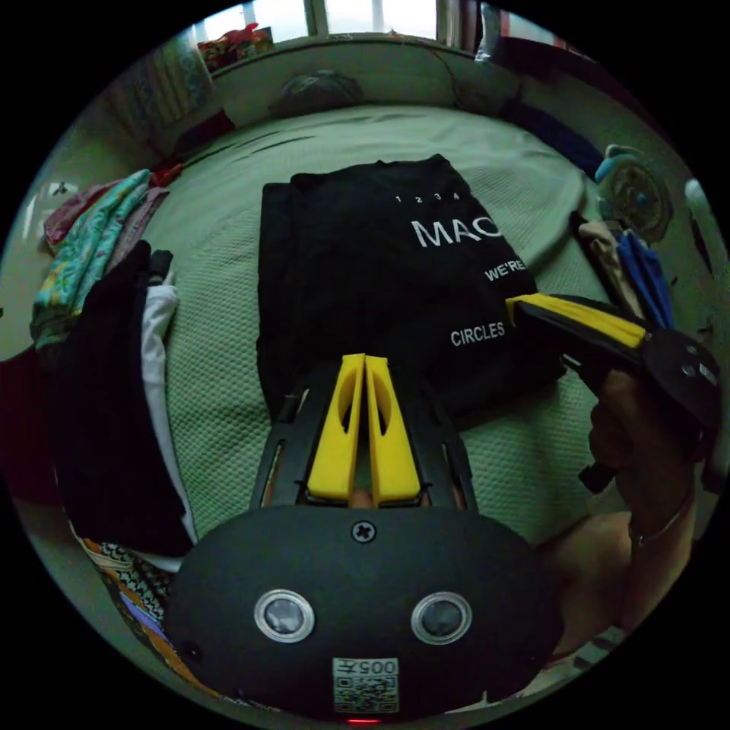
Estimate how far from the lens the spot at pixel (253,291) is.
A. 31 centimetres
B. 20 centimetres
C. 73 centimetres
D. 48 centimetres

B. 20 centimetres

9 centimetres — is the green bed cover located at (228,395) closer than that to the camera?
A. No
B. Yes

A. No

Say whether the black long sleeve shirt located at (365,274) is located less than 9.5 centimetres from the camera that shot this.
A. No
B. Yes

A. No

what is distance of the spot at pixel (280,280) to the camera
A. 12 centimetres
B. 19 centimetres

B. 19 centimetres

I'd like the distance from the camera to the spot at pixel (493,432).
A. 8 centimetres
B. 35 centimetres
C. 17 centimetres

C. 17 centimetres

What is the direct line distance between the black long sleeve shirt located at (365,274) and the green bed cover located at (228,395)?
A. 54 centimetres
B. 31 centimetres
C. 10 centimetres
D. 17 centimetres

D. 17 centimetres

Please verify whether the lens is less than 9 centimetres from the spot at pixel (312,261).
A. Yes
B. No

B. No

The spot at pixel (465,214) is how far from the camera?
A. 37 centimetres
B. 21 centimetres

B. 21 centimetres

